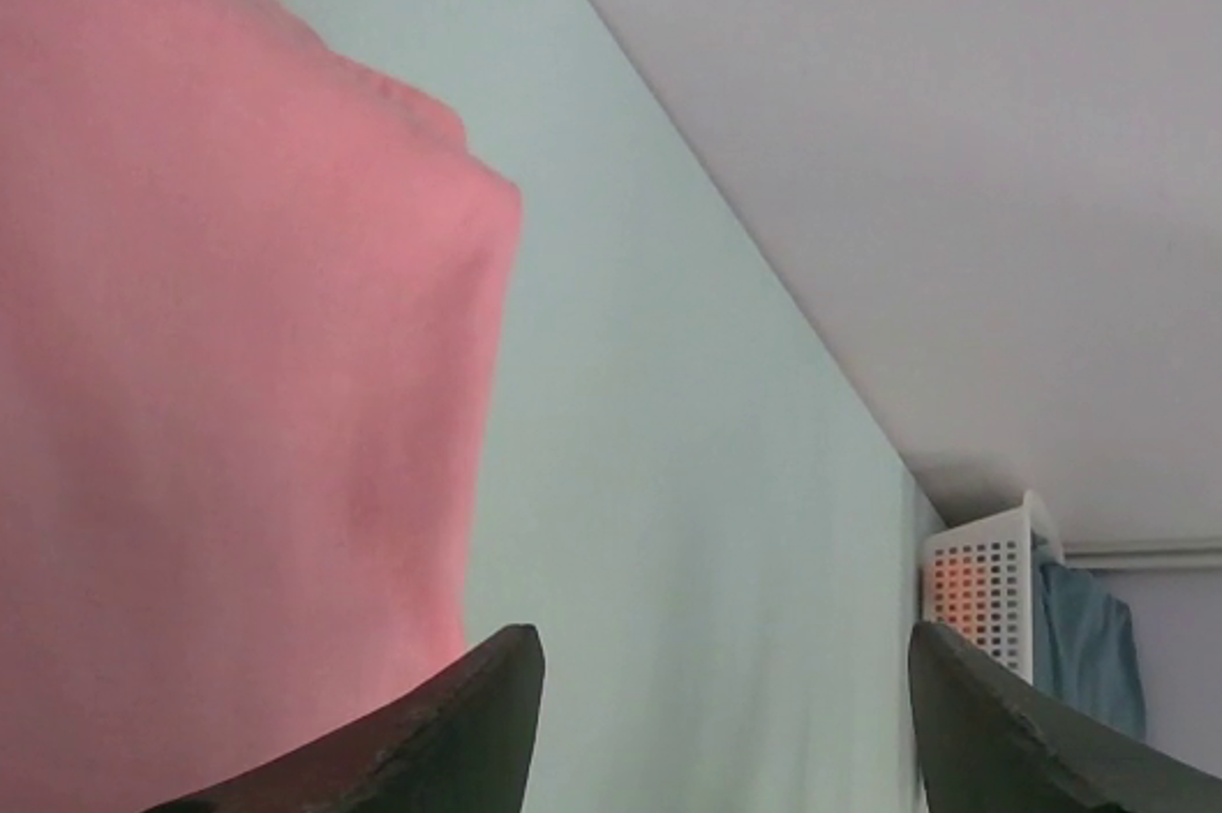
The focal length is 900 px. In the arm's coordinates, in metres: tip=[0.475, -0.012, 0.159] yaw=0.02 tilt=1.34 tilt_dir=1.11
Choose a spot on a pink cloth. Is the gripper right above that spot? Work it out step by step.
Pink cloth: pixel (215, 393)
Going straight down, the gripper lands at: (399, 644)
Error right in the picture ≈ -0.042 m
Error up in the picture ≈ 0.042 m
Picture right, in the arm's axes = (cos(yaw), sin(yaw)) = (cos(0.02), sin(0.02)) = (1.000, 0.020)
Picture up, in the arm's axes = (-sin(yaw), cos(yaw)) = (-0.020, 1.000)
Move = error right × picture right + error up × picture up = -0.042 × (1.000, 0.020) + 0.042 × (-0.020, 1.000) = (-0.043, 0.041) m
Target = tip + move = (0.475, -0.012) + (-0.043, 0.041) = (0.432, 0.029) m
Length of the move = √((-0.043)² + 0.041²) = 0.059 m
Lined up (within 0.02 m)? 0.059 ≥ 0.02, so no
